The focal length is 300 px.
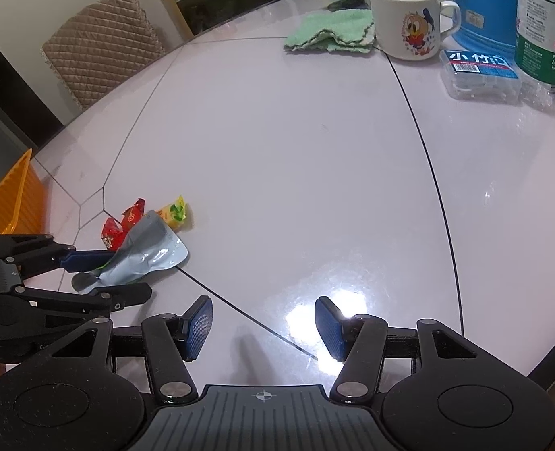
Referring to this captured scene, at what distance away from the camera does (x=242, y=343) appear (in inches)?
7.64

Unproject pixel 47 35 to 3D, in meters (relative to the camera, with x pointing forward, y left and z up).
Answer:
(0.837, 1.013, 0.863)

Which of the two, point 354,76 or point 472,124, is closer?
point 472,124

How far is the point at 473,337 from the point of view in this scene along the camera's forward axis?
0.151 meters

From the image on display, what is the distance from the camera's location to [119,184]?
333 mm

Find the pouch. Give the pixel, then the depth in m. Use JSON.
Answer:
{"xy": [147, 254], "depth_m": 0.238}

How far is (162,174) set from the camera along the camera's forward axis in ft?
1.029

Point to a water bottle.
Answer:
(542, 33)

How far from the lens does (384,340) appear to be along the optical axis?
7.9cm

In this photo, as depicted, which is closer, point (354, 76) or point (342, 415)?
point (342, 415)

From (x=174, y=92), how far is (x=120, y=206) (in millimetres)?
213

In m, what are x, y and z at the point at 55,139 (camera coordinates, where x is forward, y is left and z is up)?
(0.526, 0.500, 0.198)

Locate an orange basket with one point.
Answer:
(3, 204)

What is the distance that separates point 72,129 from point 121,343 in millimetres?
624

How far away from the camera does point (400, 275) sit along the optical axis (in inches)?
7.38

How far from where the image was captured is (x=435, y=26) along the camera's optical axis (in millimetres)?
248

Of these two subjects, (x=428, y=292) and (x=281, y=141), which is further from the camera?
(x=281, y=141)

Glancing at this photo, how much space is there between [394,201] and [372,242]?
0.127 ft

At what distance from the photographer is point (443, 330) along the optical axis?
78mm

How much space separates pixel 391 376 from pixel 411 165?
0.165 metres

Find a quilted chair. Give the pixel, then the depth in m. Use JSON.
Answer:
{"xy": [102, 57], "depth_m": 0.900}
